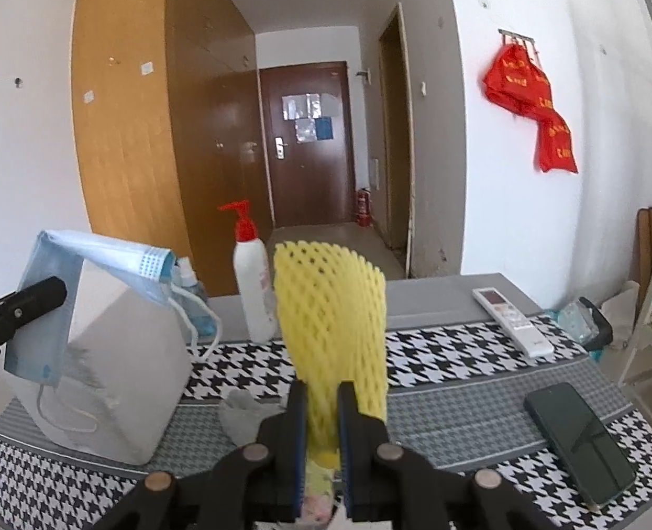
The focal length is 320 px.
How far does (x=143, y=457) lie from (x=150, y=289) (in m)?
0.215

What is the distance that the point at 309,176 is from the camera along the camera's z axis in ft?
12.428

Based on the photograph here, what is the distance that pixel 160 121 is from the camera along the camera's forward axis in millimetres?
1222

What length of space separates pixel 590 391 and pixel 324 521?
0.353 metres

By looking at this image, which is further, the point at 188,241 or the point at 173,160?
the point at 188,241

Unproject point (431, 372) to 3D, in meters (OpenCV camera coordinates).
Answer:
(0.129, 0.127, 0.360)

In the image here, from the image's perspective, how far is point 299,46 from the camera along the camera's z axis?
319.5cm

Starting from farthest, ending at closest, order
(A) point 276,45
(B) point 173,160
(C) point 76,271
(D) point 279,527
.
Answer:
(A) point 276,45, (B) point 173,160, (D) point 279,527, (C) point 76,271

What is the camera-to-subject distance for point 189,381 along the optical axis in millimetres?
374

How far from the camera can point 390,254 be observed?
288.0cm

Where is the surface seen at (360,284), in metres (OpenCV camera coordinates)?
(0.016, 0.009, 0.148)

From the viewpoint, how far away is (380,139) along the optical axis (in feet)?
9.296

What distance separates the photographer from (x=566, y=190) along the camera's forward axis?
1.252 meters

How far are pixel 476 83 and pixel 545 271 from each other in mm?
1007

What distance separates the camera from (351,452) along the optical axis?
70mm

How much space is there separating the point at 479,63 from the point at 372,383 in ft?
4.815

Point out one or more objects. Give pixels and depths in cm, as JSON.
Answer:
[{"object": "table", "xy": [452, 386], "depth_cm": 33.4}]

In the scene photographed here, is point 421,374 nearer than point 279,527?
No
